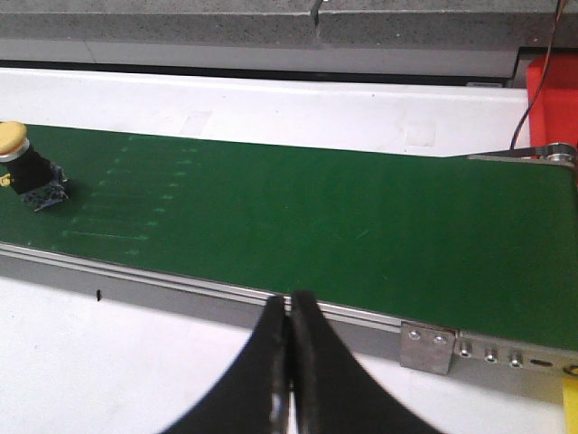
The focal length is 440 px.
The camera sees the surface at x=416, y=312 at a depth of 0.28 meters.
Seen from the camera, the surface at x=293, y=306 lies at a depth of 0.10 meters.
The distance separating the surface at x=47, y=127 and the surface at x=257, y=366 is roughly 0.50 meters.
